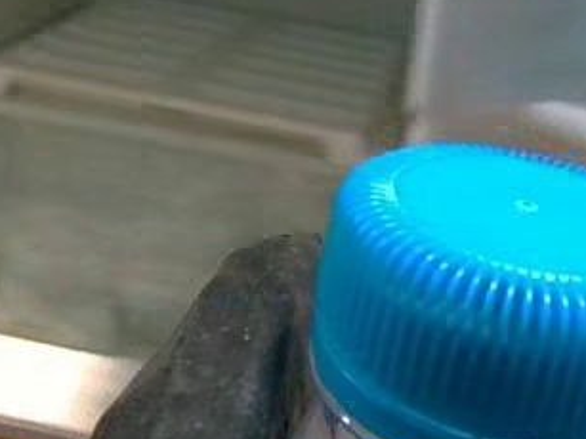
more distant of the surface at x=510, y=115 / the surface at x=438, y=186:
The surface at x=510, y=115.
proximity winner the surface at x=560, y=83 vs the surface at x=201, y=138:
The surface at x=560, y=83.
est. distance the surface at x=510, y=115 to the surface at x=338, y=270:
202 millimetres.
measured distance the surface at x=480, y=12 to the surface at x=201, y=138:
335 millimetres.
